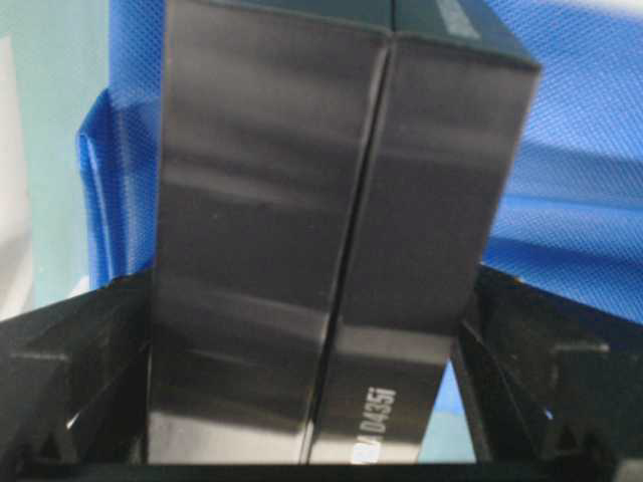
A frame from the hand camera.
Looking at this photo, what's the depth of the spot at pixel x=334, y=253?
9.8 centimeters

is the spot at pixel x=615, y=213 more distant from the lens than the spot at pixel x=314, y=169
yes

What distance separates the spot at pixel x=334, y=253 from the spot at pixel x=314, y=169?
1.4 centimeters

How far is the spot at pixel x=472, y=177 from me, looking through this camera?
9.0 centimeters

